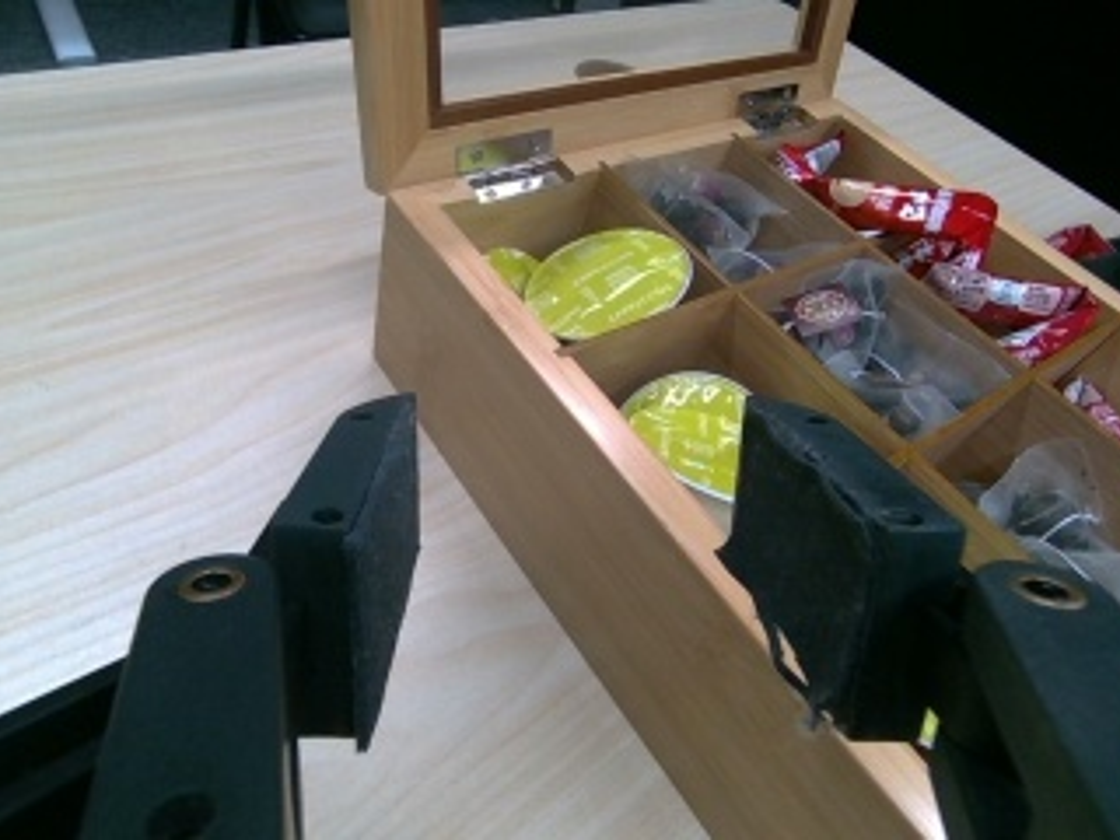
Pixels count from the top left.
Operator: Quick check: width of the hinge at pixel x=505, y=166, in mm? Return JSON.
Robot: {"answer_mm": 20}
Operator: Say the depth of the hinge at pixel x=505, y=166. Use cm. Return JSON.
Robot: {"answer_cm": 25.6}
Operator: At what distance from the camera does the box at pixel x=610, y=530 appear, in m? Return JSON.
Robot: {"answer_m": 0.194}
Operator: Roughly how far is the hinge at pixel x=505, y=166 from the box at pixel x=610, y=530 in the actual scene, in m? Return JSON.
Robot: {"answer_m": 0.132}
